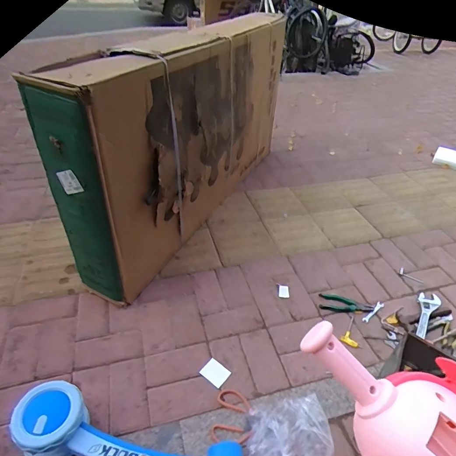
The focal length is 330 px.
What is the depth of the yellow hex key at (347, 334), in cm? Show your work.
Edges: (350, 316), (356, 348)
True size parallel to the image plane ≈ 11.1 cm
Size in pixels = sqrt((356 - 350)^2 + (348 - 316)^2) = 33 px
Depth = focal length * true size / size in pixels = 330 * 11.1 / 33 = 111.0 cm
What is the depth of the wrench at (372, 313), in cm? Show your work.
Edges: (382, 302), (364, 322)
True size parallel to the image plane ≈ 9.5 cm
Size in pixels = sqrt((382 - 364)^2 + (322 - 302)^2) = 27 px
Depth = focal length * true size / size in pixels = 330 * 9.5 / 27 = 116.1 cm
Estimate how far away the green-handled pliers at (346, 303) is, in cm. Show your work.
Edges: (319, 296), (373, 309)
True size parallel to the image plane ≈ 20.1 cm
Size in pixels = sqrt((373 - 319)^2 + (309 - 296)^2) = 56 px
Depth = focal length * true size / size in pixels = 330 * 20.1 / 56 = 118.4 cm
